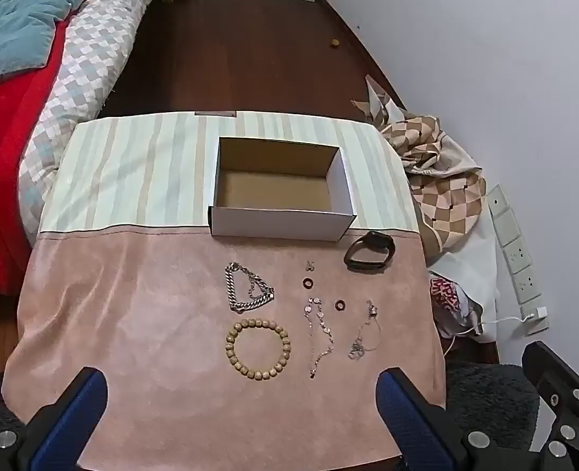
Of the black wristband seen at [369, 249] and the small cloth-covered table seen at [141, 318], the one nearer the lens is the small cloth-covered table.
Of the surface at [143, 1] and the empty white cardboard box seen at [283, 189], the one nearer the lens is the empty white cardboard box seen at [283, 189].
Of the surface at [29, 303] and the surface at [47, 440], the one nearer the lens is the surface at [47, 440].
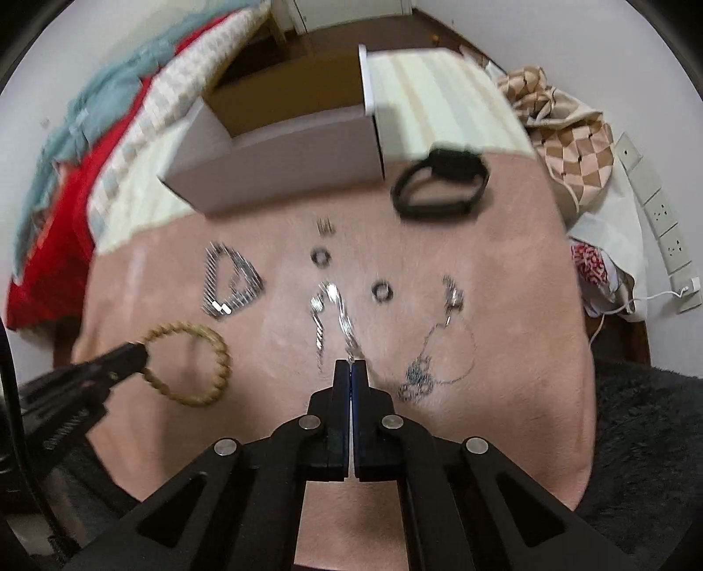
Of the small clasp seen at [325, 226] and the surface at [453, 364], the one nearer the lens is the surface at [453, 364].
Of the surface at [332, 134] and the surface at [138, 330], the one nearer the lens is the surface at [332, 134].
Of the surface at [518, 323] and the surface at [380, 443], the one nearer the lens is the surface at [380, 443].
